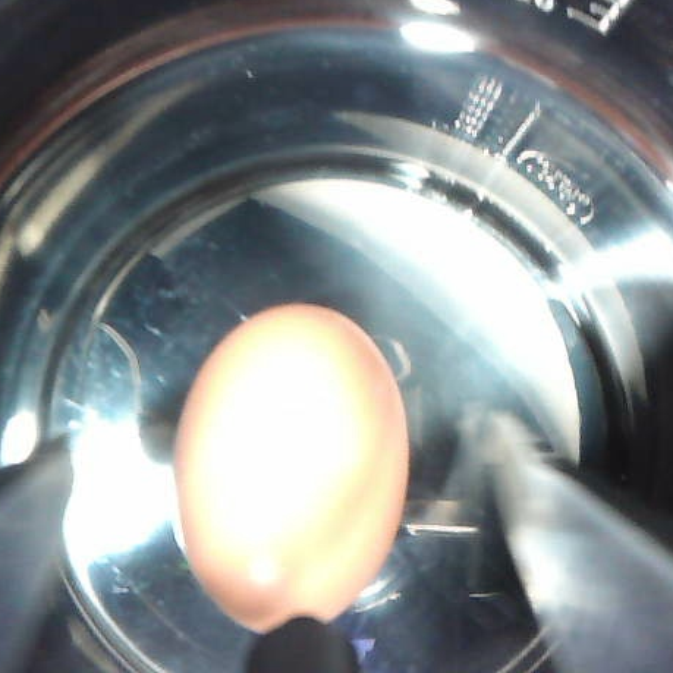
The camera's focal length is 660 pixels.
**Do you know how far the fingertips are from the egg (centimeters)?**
3.3 cm

